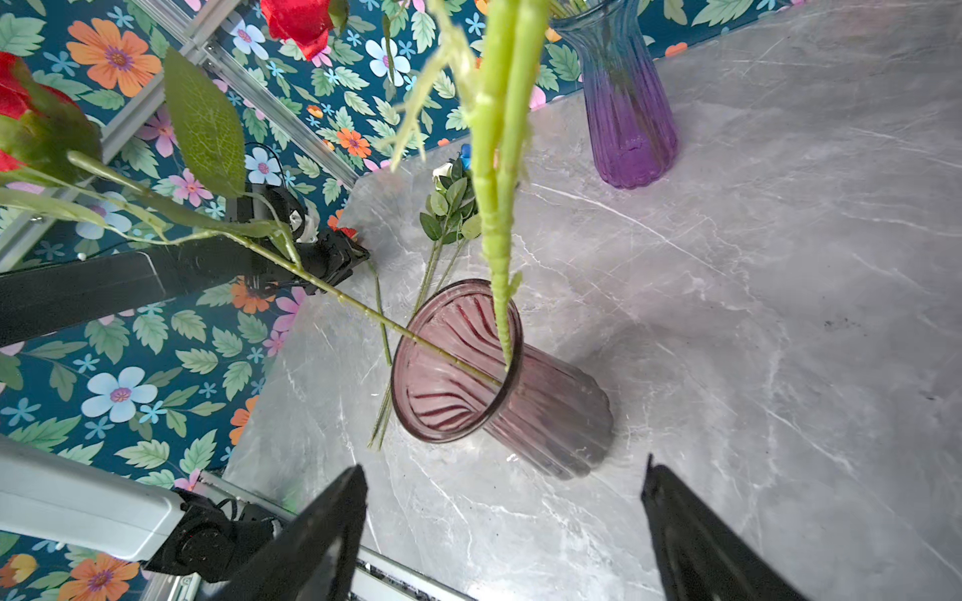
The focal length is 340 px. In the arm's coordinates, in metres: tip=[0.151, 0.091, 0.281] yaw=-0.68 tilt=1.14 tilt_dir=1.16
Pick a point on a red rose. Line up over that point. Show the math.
Red rose: at (292, 21)
Spot straight below the gripper: (661, 514)
Error right in the image ~ -0.122 m
Error up in the image ~ 0.270 m
Image right, in the arm's axes = (cos(yaw), sin(yaw)) = (cos(-0.68), sin(-0.68)) = (0.778, -0.629)
Image up, in the arm's axes = (-sin(yaw), cos(yaw)) = (0.629, 0.778)
Move = error right * image right + error up * image up = -0.122 * (0.778, -0.629) + 0.270 * (0.629, 0.778) = (0.075, 0.287) m
Target = tip + move = (0.151, 0.091) + (0.075, 0.287) = (0.226, 0.378) m
Distance to move = sqrt(0.075**2 + 0.287**2) = 0.297 m
Lined up to begin with (within 0.02 m)? 0.297 >= 0.02, so no
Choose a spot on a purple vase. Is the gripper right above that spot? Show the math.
Purple vase: at (626, 103)
Spot straight below the gripper: (661, 514)
Error right in the image ~ 0.074 m, after correcting for the viewing angle (in raw pixels, the point is left of the landing spot)
Error up in the image ~ 0.358 m
Image right, in the arm's axes = (cos(yaw), sin(yaw)) = (cos(-0.68), sin(-0.68)) = (0.778, -0.629)
Image up, in the arm's axes = (-sin(yaw), cos(yaw)) = (0.629, 0.778)
Move = error right * image right + error up * image up = 0.074 * (0.778, -0.629) + 0.358 * (0.629, 0.778) = (0.283, 0.232) m
Target = tip + move = (0.151, 0.091) + (0.283, 0.232) = (0.434, 0.323) m
Distance to move = sqrt(0.283**2 + 0.232**2) = 0.366 m
Lined up (within 0.02 m)? 0.366 >= 0.02, so no
